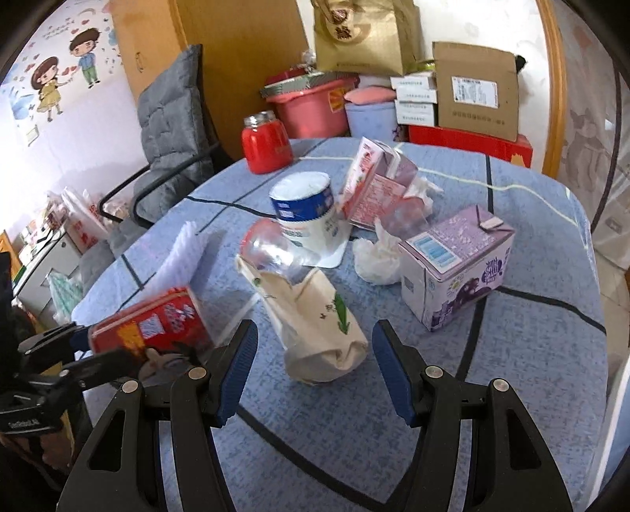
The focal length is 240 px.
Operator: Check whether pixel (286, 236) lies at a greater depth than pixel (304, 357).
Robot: yep
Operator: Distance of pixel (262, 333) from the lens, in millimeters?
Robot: 163
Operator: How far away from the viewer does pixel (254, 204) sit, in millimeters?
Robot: 304
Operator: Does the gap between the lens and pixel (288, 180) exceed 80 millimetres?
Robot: yep
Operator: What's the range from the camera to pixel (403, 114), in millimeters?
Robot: 584
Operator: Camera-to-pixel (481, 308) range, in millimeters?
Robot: 135
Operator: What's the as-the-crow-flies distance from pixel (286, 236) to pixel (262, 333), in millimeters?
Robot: 80
